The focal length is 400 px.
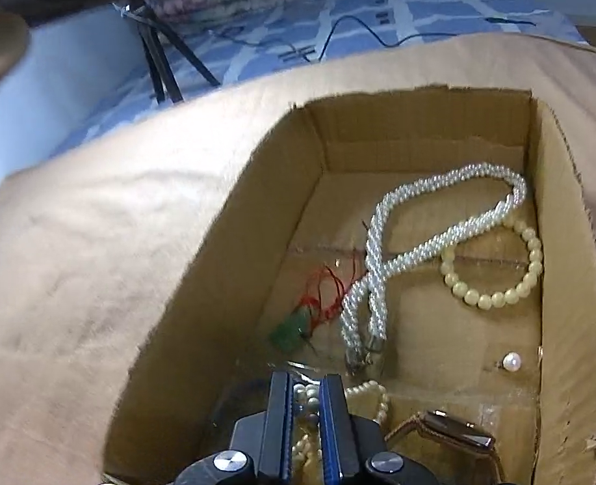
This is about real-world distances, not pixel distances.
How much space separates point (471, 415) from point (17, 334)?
0.39 m

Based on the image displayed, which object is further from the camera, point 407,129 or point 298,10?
point 298,10

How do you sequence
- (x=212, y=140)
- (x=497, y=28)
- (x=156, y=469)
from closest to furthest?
(x=156, y=469), (x=212, y=140), (x=497, y=28)

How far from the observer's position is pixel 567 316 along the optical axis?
0.14m

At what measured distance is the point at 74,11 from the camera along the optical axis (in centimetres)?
11.1

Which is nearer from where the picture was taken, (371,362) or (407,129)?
(371,362)

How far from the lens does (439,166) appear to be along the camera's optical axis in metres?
0.26

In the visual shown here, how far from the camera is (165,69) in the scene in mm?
519

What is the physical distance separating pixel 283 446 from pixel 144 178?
39.3cm

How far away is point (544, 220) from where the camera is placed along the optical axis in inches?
7.55

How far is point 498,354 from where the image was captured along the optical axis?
16.8cm

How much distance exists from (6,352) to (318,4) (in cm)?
90.9

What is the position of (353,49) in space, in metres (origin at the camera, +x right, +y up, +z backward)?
(0.079, 0.278, -0.524)

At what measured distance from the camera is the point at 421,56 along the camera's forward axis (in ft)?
1.35

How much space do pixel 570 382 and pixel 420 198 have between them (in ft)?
0.52

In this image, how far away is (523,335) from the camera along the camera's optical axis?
170mm

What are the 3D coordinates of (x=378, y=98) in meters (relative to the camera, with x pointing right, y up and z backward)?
(0.053, 0.096, -0.251)

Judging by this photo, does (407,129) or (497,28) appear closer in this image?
(407,129)

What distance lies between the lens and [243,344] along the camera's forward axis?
8.45 inches

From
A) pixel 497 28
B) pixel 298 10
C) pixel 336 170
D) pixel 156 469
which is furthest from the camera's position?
pixel 298 10

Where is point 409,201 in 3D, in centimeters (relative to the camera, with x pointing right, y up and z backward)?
(7.2, 2.7, -25.2)

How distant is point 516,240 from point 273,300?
146mm

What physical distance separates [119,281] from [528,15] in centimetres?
67.6
